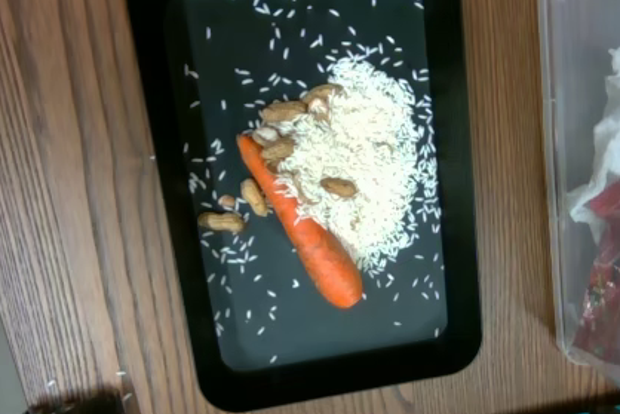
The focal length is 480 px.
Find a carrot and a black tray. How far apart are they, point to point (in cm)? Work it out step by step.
Carrot: pixel (331, 269), depth: about 31.1 cm
Black tray: pixel (328, 350), depth: about 34.5 cm
Gap in the image plane: about 6.0 cm
Depth gap = 34.5 - 31.1 = 3.4 cm
Distance = sqrt(gap in the image plane^2 + depth gap^2) = sqrt(6.0^2 + 3.4^2) = 6.9 cm
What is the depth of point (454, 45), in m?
0.318
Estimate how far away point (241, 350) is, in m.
0.335
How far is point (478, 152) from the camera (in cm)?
33.8
